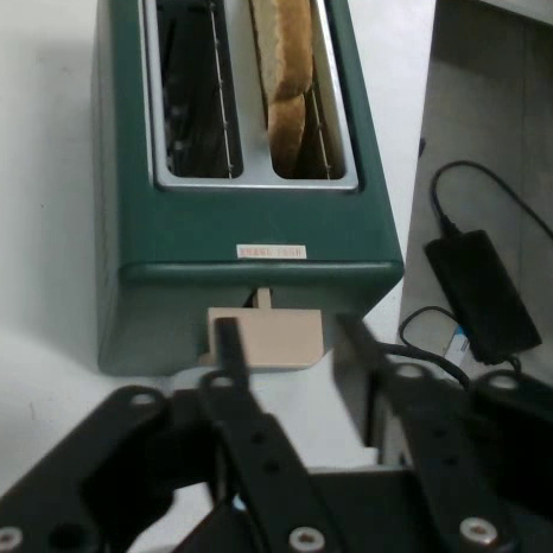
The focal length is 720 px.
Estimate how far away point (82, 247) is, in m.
0.465
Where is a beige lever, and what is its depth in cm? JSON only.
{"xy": [267, 338], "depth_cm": 30.3}
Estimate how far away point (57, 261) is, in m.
0.459
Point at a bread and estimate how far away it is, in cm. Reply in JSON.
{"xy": [283, 67], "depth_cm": 30.3}
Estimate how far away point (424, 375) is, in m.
0.148
